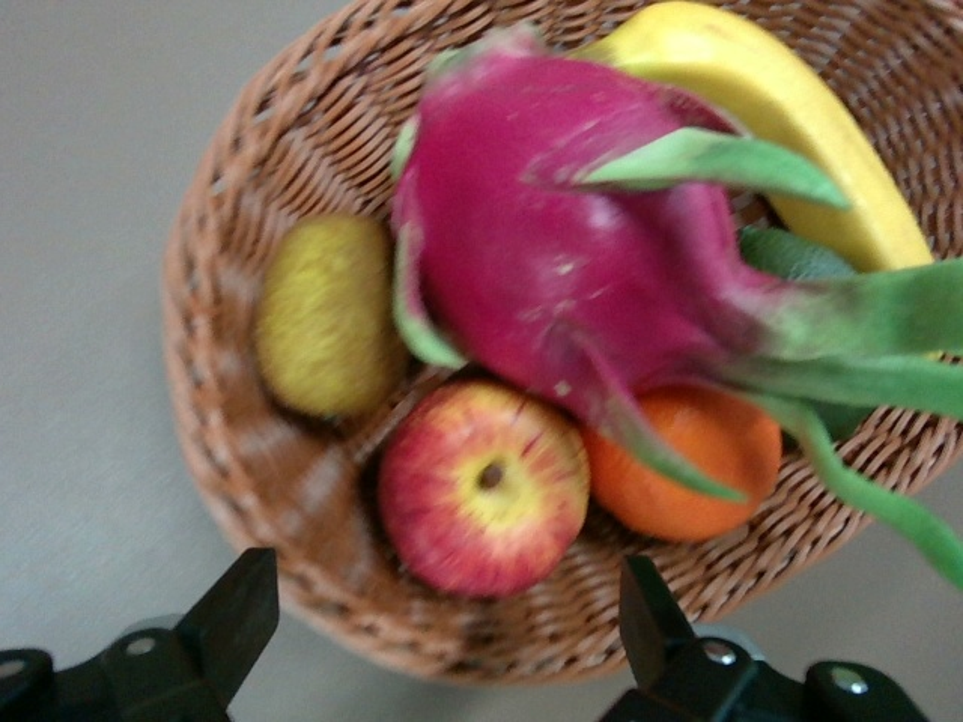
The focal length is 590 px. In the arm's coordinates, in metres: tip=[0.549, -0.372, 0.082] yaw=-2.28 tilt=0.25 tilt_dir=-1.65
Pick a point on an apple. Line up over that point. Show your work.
Apple: at (483, 474)
Going straight down, the gripper lands at: (442, 571)
Error right in the picture ≈ 0.013 m
Error up in the picture ≈ 0.030 m
Picture right, in the arm's axes = (cos(yaw), sin(yaw)) = (cos(-2.28), sin(-2.28)) = (-0.651, -0.759)
Picture up, in the arm's axes = (-sin(yaw), cos(yaw)) = (0.759, -0.651)
Move = error right × picture right + error up × picture up = 0.013 × (-0.651, -0.759) + 0.030 × (0.759, -0.651) = (0.014, -0.029) m
Goal = tip + move = (0.549, -0.372) + (0.014, -0.029) = (0.563, -0.401) m
Distance to move = √(0.014² + (-0.029)²) = 0.032 m
Lined up before the move (within 0.02 m)? 0.032 ≥ 0.02, so no
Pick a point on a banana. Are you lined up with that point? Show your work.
Banana: at (707, 51)
Going straight down, the gripper lands at: (442, 571)
Error right in the picture ≈ 0.102 m
Error up in the picture ≈ 0.180 m
Picture right, in the arm's axes = (cos(yaw), sin(yaw)) = (cos(-2.28), sin(-2.28)) = (-0.651, -0.759)
Picture up, in the arm's axes = (-sin(yaw), cos(yaw)) = (0.759, -0.651)
Move = error right × picture right + error up × picture up = 0.102 × (-0.651, -0.759) + 0.180 × (0.759, -0.651) = (0.070, -0.195) m
Goal = tip + move = (0.549, -0.372) + (0.070, -0.195) = (0.619, -0.567) m
Distance to move = √(0.070² + (-0.195)²) = 0.207 m
Lined up (within 0.02 m)? 0.207 ≥ 0.02, so no
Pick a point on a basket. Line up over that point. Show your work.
Basket: at (298, 149)
Going straight down, the gripper lands at: (442, 571)
Error right in the picture ≈ -0.045 m
Error up in the picture ≈ 0.138 m
Picture right, in the arm's axes = (cos(yaw), sin(yaw)) = (cos(-2.28), sin(-2.28)) = (-0.651, -0.759)
Picture up, in the arm's axes = (-sin(yaw), cos(yaw)) = (0.759, -0.651)
Move = error right × picture right + error up × picture up = -0.045 × (-0.651, -0.759) + 0.138 × (0.759, -0.651) = (0.134, -0.056) m
Goal = tip + move = (0.549, -0.372) + (0.134, -0.056) = (0.683, -0.428) m
Distance to move = √(0.134² + (-0.056)²) = 0.145 m
Lined up before the move (within 0.02 m)? 0.145 ≥ 0.02, so no
